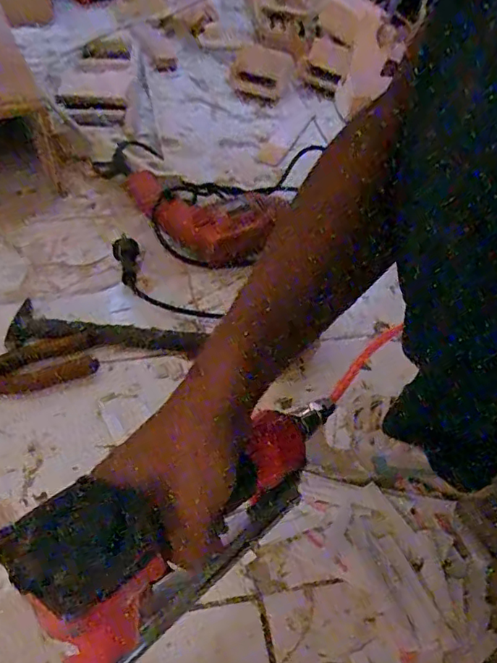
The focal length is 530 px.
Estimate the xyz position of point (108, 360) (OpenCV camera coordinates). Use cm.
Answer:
(-15.8, 4.2, 61.0)

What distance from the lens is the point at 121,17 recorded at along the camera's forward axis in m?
1.29

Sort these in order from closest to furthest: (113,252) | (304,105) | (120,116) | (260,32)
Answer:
1. (113,252)
2. (120,116)
3. (304,105)
4. (260,32)

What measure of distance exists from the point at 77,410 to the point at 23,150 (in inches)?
19.22

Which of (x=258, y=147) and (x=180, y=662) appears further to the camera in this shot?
(x=258, y=147)

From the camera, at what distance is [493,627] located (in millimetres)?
395

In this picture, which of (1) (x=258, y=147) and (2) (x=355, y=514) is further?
(1) (x=258, y=147)

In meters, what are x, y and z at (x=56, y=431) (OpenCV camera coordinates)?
(-0.195, 0.109, 0.535)

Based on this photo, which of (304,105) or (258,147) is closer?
(258,147)

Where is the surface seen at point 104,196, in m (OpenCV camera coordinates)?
(-0.215, -0.185, 0.868)

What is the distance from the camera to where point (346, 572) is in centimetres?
43.9

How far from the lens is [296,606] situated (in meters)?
0.42

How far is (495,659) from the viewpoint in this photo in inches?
14.63

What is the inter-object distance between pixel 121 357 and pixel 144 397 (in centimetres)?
6.6

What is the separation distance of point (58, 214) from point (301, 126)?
1.631ft

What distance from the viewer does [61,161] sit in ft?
2.96

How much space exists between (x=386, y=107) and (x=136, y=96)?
2.517 feet

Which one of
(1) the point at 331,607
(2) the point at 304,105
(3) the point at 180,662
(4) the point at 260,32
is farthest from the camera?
(4) the point at 260,32

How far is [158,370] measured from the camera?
59.9cm

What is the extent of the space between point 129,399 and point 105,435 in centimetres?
5.0

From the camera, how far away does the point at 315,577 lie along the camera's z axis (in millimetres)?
436

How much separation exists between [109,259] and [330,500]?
0.45 m

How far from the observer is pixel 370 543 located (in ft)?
1.50
